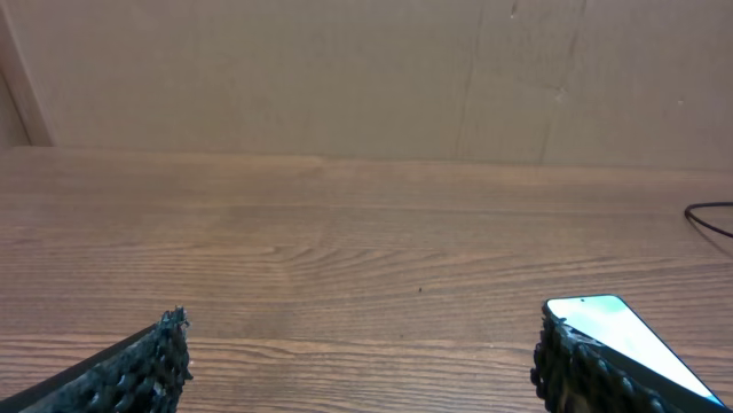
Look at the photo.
### Compare the depth of the surface at x=432, y=274 and the surface at x=36, y=122; which is closer to the camera?
the surface at x=432, y=274

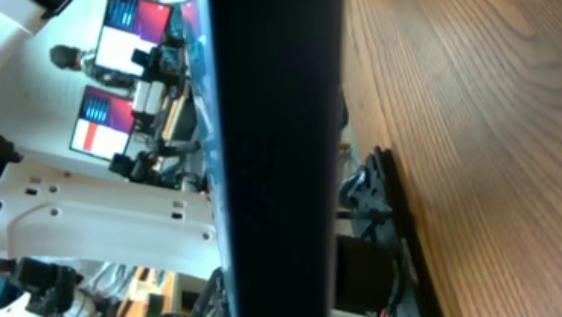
### Compare the depth of the surface at x=35, y=165 and the surface at x=102, y=107; which is closer to the camera?
the surface at x=35, y=165

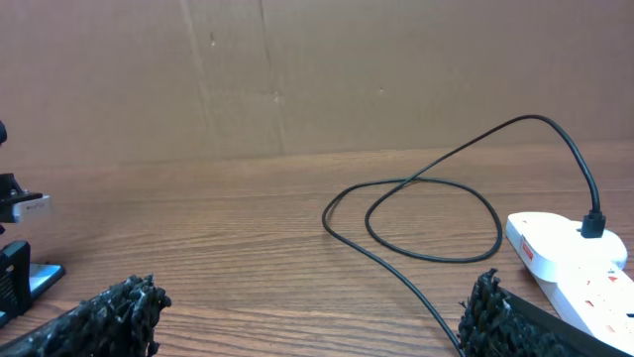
### Compare the depth of the surface at x=433, y=28 and the surface at x=200, y=157; which is closer to the camera?
the surface at x=433, y=28

